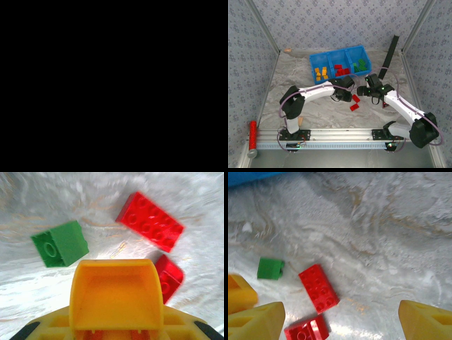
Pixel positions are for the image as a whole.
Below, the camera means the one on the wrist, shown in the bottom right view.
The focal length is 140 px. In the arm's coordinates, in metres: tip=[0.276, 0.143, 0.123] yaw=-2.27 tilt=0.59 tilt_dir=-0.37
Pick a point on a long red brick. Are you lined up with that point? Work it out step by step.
Long red brick: at (319, 288)
Where the gripper would land: (357, 288)
Gap right in the image: about -0.051 m
Gap up in the image: about 0.002 m
Image right, in the arm's axes = (cos(yaw), sin(yaw)) = (cos(-2.27), sin(-2.27)) = (-0.644, -0.765)
Image up, in the arm's axes = (-sin(yaw), cos(yaw)) = (0.765, -0.644)
Move = gap right * image right + gap up * image up = -0.051 * (-0.644, -0.765) + 0.002 * (0.765, -0.644) = (0.034, 0.038) m
New position = tip + move = (0.276, 0.143) + (0.034, 0.038) = (0.310, 0.181) m
Length of the move = sqrt(0.034^2 + 0.038^2) = 0.051 m
Lined up (within 0.02 m)? 0.051 >= 0.02, so no
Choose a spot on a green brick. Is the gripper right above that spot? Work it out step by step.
Green brick: at (270, 269)
Where the gripper would land: (357, 288)
Gap right in the image: about -0.127 m
Gap up in the image: about 0.031 m
Image right, in the arm's axes = (cos(yaw), sin(yaw)) = (cos(-2.27), sin(-2.27)) = (-0.644, -0.765)
Image up, in the arm's axes = (-sin(yaw), cos(yaw)) = (0.765, -0.644)
Move = gap right * image right + gap up * image up = -0.127 * (-0.644, -0.765) + 0.031 * (0.765, -0.644) = (0.106, 0.077) m
New position = tip + move = (0.276, 0.143) + (0.106, 0.077) = (0.382, 0.220) m
Length of the move = sqrt(0.106^2 + 0.077^2) = 0.131 m
Lined up (within 0.02 m)? 0.131 >= 0.02, so no
